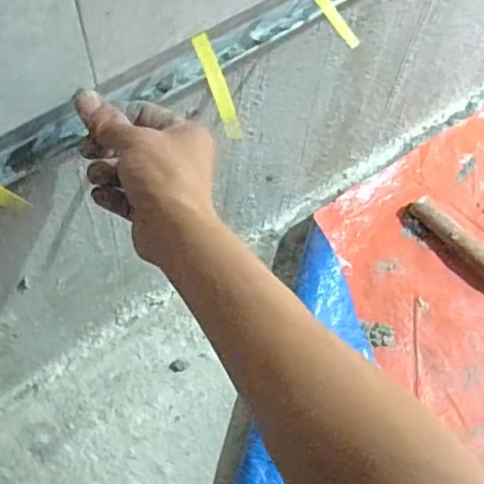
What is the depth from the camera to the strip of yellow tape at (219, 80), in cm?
42.1
